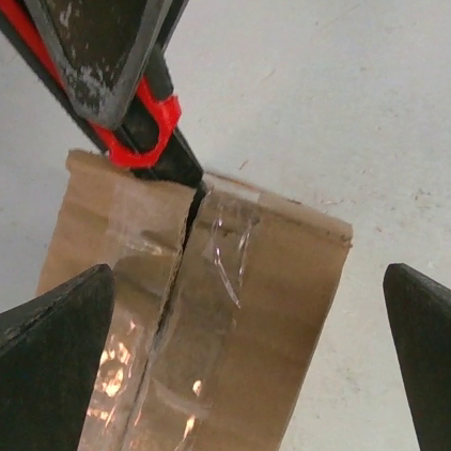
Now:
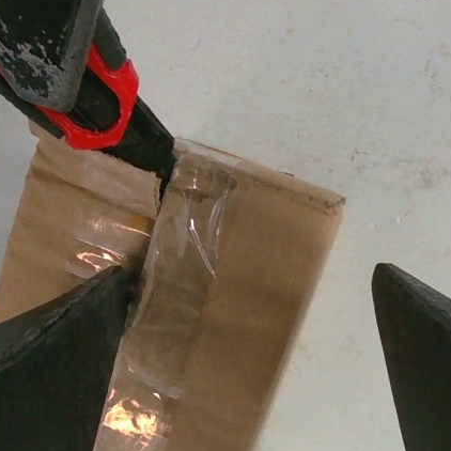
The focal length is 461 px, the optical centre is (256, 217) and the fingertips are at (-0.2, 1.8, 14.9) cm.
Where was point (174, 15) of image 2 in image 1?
[250, 44]
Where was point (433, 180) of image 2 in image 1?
out of view
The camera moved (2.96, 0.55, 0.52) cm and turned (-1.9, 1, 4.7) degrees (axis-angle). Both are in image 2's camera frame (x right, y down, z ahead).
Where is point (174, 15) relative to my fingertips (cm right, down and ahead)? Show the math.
Match in image 1: (250, 44)
Lens distortion: small
With the camera's turn undone = (250, 44) rotated by (1.9, -1, -4.7) degrees = (227, 28)
Shift in x = 227 - 174 = 53 px
Pixels from centre = 227 - 256 = -29 px
Depth = (focal length * move right - pixels from centre * move ahead) / shift = (461 * 2.96 - (-29) * 0.52) / 53 = (1364.56 - (-15.08)) / 53 = 1379.64 / 53 = 26.0 cm
Right of the camera = (x - centre x) * depth / focal length = (174 - 256) * 26.0 / 461 = -4.6 cm
Down from the camera = (y - centre y) * depth / focal length = (15 - 217) * 26.0 / 461 = -11.4 cm
From the fingertips = (right, down, depth) - fingertips = (-4.6, -11.4, 26.0) - (-0.2, 1.8, 14.9) = (-4.4, -13.2, 11.1) cm
Would the fingertips close on that exact spot? no
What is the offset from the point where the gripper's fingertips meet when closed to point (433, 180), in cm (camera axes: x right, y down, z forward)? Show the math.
Match in image 1: out of view, so can't triangulate
Estimated depth ≈ 23.0 cm
Right of the camera = (x - centre x) * depth / focal length = (433 - 256) * 23.0 / 461 = 8.8 cm
Down from the camera = (y - centre y) * depth / focal length = (180 - 217) * 23.0 / 461 = -1.8 cm
From the fingertips = (right, down, depth) - fingertips = (8.8, -1.8, 23.0) - (-0.2, 1.8, 14.9) = (9.0, -3.6, 8.1) cm
Would the fingertips close on that exact spot? no
